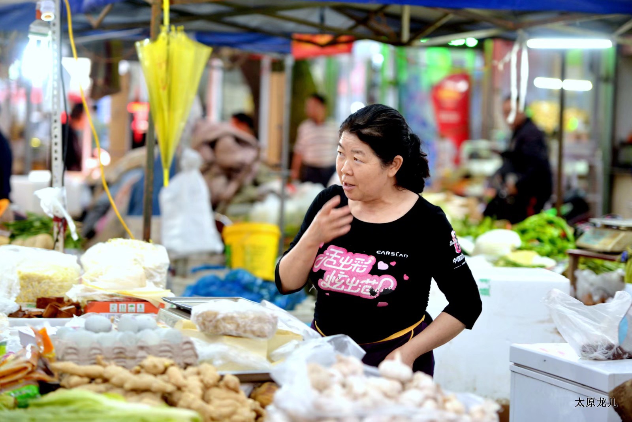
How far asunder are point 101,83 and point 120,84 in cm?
35

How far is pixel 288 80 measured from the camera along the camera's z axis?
918 cm

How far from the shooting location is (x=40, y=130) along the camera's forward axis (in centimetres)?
1431

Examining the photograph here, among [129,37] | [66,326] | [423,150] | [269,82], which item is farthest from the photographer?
[269,82]

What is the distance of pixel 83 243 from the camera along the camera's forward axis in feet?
27.9

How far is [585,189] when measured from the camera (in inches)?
525

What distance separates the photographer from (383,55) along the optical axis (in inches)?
603

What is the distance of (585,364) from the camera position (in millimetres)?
2936

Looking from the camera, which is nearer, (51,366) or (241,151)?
(51,366)

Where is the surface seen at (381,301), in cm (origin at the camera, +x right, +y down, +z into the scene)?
(25, 34, 280)

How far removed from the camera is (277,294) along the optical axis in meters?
7.02

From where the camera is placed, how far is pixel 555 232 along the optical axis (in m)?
6.72

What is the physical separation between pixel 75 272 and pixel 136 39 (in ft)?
17.3

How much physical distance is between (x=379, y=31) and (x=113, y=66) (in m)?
4.77

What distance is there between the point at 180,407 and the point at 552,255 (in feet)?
16.1

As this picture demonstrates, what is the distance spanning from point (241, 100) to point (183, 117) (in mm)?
13133

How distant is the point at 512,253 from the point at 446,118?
11120 mm

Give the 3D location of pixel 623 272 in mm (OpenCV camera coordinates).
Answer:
(2247, 445, 5402)

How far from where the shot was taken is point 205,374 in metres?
2.23

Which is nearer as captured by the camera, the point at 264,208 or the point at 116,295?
the point at 116,295

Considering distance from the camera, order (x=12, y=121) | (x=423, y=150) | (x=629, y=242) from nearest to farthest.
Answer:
(x=423, y=150)
(x=629, y=242)
(x=12, y=121)

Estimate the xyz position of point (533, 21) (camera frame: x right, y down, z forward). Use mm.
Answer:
(1827, -1597, 6230)

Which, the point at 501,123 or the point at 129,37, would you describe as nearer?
the point at 129,37
